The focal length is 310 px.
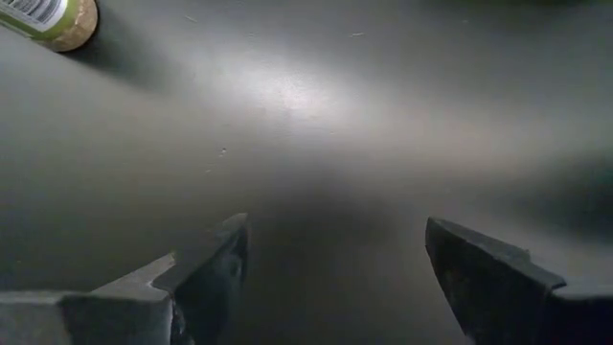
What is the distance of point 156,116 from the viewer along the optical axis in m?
0.198

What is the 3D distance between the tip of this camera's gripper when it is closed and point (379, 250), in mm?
97

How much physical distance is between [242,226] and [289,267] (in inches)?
4.20

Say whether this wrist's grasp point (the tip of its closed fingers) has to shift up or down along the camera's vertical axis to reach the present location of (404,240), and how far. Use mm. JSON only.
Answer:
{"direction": "down", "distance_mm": 23}

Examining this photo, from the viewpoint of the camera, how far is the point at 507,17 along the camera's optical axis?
0.197 m

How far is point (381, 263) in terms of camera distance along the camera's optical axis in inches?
7.69

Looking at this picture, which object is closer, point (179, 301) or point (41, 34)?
point (179, 301)

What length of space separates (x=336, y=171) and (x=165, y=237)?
11.7 cm

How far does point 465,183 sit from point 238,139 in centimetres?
14.6

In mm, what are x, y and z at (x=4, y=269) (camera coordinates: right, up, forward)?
(-196, -61, 197)

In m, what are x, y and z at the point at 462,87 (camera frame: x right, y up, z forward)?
(0.097, 0.055, 0.197)

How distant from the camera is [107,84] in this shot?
19.9cm

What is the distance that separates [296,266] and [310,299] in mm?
22

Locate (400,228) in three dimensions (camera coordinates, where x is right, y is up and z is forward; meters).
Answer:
(0.057, -0.034, 0.196)

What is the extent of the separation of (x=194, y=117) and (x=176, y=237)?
0.254ft

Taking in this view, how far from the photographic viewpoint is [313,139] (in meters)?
0.197

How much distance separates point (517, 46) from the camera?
19.7cm

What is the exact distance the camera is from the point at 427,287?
0.639 feet

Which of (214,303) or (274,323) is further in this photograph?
(274,323)

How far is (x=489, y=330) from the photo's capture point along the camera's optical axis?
75 millimetres

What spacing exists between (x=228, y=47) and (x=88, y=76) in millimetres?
93

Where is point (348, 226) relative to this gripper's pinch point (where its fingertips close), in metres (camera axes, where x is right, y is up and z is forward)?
(0.013, -0.014, 0.087)

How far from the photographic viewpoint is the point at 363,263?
19.5 centimetres

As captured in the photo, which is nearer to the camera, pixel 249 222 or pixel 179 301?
pixel 179 301

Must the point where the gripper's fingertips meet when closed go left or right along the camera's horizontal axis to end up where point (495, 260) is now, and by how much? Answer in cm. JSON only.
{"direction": "right", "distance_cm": 3.3}
